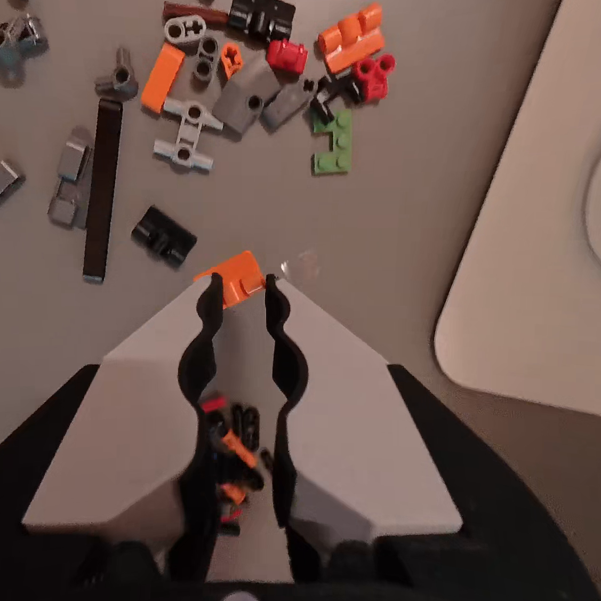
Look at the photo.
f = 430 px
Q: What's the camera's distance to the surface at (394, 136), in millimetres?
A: 195 millimetres
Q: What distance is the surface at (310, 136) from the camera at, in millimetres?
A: 187 millimetres
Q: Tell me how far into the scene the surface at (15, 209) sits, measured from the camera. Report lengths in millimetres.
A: 165 millimetres
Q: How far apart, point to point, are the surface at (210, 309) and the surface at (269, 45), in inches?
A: 4.5 inches
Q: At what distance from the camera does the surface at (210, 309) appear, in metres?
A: 0.118 metres
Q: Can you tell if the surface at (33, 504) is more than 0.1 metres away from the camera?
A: No
